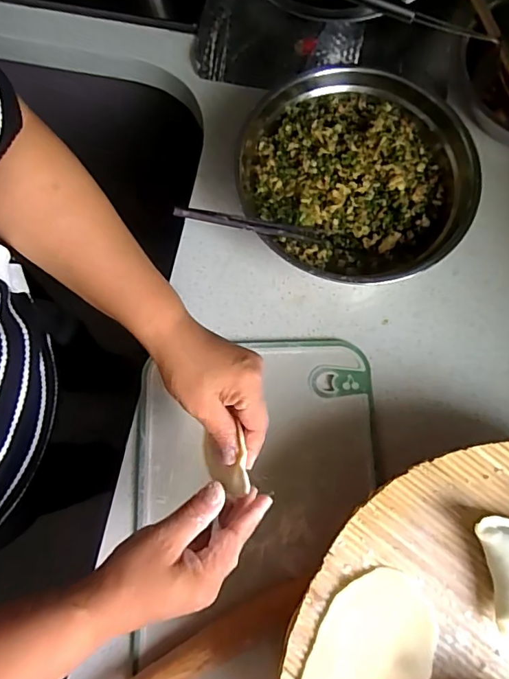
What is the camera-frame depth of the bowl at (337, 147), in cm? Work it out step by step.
Opposite edges: (236, 175), (482, 175)
Physical size parallel to the image plane: about 28.2 cm
Size in pixels = 482 - 236 = 246 px
Focal length: about 480 px
Depth = focal length * physical size / size in pixels = 480 * 28.2 / 246 = 55.0 cm
